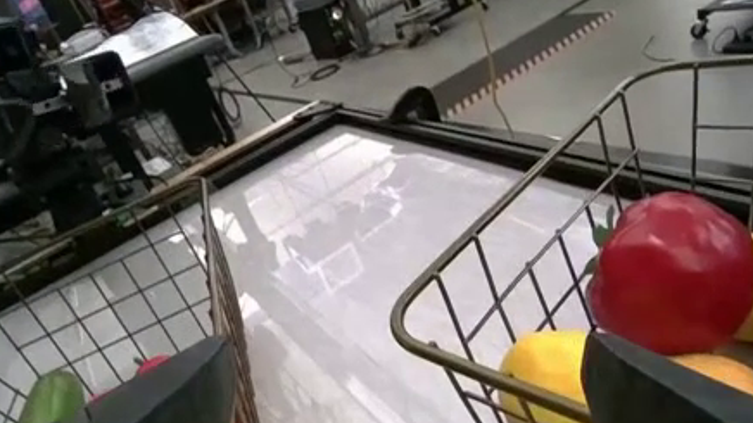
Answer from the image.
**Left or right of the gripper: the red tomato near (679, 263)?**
right

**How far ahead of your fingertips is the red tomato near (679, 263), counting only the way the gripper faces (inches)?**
4.5

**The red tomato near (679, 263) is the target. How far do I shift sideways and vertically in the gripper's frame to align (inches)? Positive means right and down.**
(4.6, 0.8)

